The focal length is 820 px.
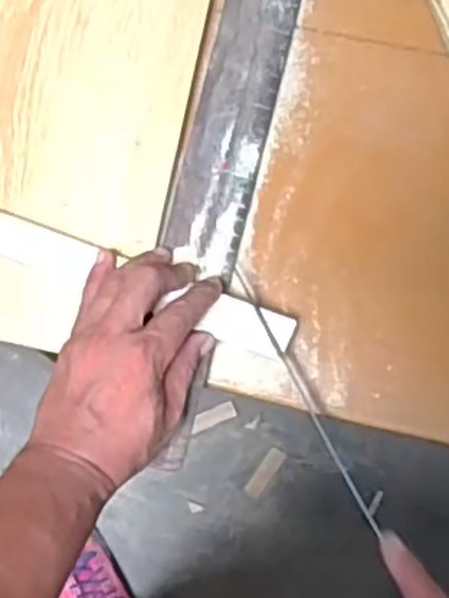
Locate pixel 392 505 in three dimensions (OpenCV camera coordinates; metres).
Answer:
(0.259, 0.321, 1.277)

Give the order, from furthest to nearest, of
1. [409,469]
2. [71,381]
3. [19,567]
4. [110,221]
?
[409,469], [110,221], [71,381], [19,567]

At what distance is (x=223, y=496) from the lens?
129.1 cm

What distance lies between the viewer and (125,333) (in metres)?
0.462

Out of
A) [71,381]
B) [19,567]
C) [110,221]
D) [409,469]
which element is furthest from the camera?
[409,469]

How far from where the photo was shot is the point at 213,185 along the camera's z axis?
1.773 ft

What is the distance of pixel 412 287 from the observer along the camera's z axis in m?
0.548

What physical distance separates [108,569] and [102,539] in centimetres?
5.7

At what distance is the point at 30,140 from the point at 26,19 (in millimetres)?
84

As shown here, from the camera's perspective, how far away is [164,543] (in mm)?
1276

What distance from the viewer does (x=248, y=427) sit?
1306mm

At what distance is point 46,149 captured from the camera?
55.0 cm

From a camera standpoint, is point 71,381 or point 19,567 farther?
point 71,381

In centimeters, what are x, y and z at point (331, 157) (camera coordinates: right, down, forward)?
(7.0, -9.2, 56.3)

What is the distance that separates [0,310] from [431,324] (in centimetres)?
28.0

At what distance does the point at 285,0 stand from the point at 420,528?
0.939 metres

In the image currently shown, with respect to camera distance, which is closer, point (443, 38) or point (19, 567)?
point (19, 567)

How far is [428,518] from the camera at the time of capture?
1.284m

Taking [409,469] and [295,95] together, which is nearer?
[295,95]

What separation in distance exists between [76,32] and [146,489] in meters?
0.867

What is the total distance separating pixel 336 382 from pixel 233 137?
6.78 inches

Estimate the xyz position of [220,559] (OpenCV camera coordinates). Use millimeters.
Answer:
(-5, 416, 1276)

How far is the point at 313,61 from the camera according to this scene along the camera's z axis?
0.575 m
